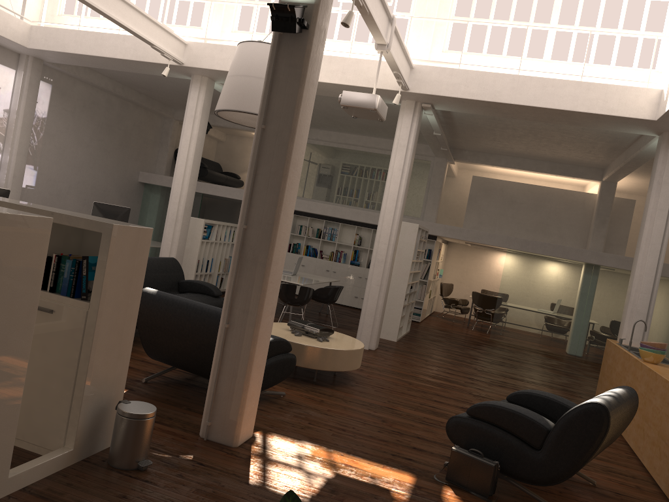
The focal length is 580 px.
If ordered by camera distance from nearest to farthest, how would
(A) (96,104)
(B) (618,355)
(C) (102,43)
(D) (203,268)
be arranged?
(B) (618,355) → (C) (102,43) → (D) (203,268) → (A) (96,104)

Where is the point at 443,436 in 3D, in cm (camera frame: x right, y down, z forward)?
(131, 223, 698)

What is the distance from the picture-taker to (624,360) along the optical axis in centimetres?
923

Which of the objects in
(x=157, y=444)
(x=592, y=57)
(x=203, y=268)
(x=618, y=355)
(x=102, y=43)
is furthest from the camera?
(x=203, y=268)

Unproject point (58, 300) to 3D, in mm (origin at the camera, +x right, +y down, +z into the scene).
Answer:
(-2185, 390, 4585)

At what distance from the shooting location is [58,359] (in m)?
4.57

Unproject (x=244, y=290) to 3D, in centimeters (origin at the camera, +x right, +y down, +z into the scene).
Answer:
(-84, 37, 545)

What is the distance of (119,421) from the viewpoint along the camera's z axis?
4.61 m

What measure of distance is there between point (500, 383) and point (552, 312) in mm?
6271

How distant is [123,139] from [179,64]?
7.18 meters

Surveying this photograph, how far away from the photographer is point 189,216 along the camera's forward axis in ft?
42.9

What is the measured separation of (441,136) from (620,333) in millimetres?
6098

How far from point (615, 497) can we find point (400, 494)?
2553 millimetres

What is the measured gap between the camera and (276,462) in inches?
209

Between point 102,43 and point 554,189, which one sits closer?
point 102,43

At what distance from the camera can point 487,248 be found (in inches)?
797

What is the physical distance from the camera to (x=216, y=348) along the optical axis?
5.53 metres

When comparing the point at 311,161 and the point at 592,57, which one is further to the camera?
the point at 311,161

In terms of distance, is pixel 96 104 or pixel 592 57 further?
pixel 96 104

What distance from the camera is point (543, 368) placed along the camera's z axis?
523 inches

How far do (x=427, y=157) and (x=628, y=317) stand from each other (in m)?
8.83

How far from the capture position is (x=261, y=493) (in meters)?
4.65

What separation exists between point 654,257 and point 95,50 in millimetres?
11959
